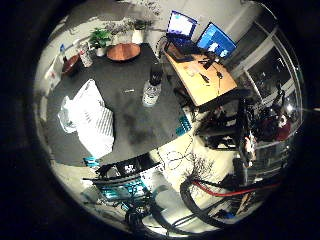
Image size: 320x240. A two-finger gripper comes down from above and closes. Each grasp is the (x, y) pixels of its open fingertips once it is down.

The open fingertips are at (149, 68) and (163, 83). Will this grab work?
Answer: Yes

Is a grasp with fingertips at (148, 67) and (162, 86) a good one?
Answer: Yes

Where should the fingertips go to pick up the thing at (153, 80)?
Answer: [[145, 74], [164, 80]]

